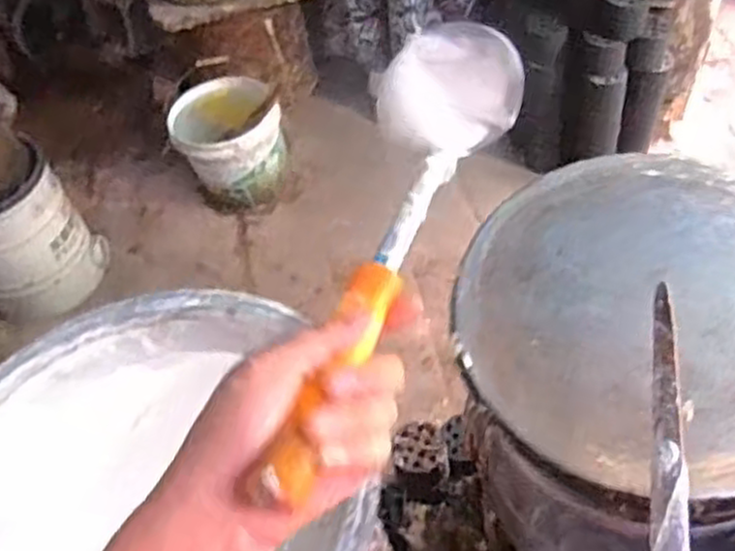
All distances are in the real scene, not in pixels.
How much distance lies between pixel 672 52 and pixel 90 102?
5.838 ft

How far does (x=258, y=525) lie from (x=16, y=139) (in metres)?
1.538

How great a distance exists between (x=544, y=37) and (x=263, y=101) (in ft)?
2.419

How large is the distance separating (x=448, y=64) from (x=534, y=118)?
4.616ft

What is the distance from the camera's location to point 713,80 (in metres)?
2.097

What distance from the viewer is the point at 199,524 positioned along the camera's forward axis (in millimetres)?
335

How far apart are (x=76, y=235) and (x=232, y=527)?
1687mm

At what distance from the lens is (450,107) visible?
52.9cm

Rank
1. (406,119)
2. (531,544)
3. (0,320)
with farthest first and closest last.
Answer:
(0,320)
(531,544)
(406,119)

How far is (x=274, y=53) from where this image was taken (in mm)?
1998

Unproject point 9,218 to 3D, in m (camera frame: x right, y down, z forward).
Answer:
(-0.756, -0.130, 1.719)

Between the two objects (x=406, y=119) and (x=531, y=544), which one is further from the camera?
(x=531, y=544)

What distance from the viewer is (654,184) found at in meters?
0.746

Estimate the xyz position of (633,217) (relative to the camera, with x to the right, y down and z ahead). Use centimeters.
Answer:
(27.4, -6.0, 72.2)

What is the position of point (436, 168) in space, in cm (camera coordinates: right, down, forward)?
(4.9, -7.3, 49.3)

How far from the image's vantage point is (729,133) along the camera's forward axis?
1986 millimetres

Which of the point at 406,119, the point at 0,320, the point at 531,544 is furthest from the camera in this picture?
the point at 0,320

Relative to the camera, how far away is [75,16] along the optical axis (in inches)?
100.23

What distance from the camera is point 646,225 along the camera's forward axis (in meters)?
0.712

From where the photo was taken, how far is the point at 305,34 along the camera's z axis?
2.081 meters
